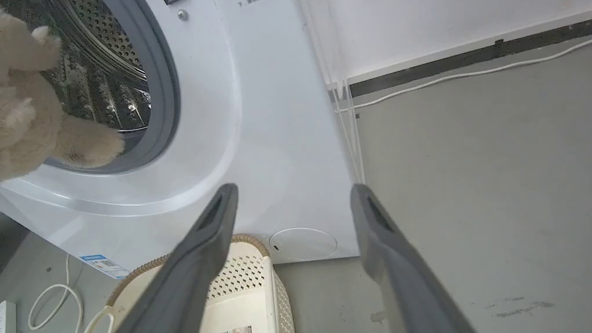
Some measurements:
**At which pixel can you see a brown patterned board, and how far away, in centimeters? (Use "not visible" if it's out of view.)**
not visible

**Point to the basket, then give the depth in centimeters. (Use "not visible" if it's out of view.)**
(247, 271), 50.2 cm

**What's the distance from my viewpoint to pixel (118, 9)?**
23.9 cm

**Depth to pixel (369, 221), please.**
9.0 cm

